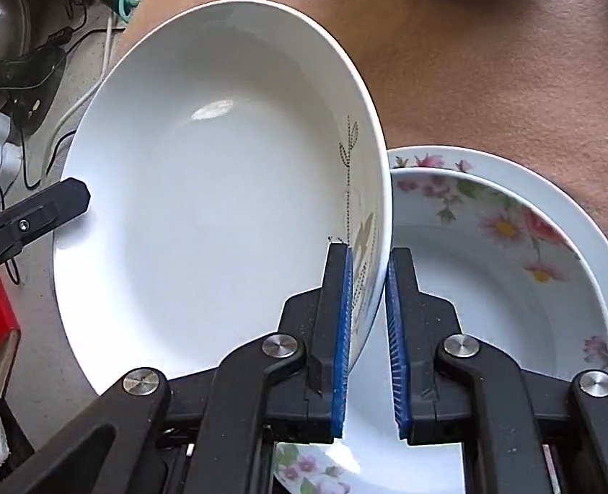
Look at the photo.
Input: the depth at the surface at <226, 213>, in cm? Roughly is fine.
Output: 18
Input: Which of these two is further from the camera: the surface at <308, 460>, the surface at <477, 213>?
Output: surface at <308, 460>
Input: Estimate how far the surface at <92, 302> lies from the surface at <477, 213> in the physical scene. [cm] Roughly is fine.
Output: 19
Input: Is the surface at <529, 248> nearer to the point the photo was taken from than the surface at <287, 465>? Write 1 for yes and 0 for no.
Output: 1
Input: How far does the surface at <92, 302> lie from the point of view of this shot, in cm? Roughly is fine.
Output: 21
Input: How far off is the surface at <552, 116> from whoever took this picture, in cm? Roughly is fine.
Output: 19
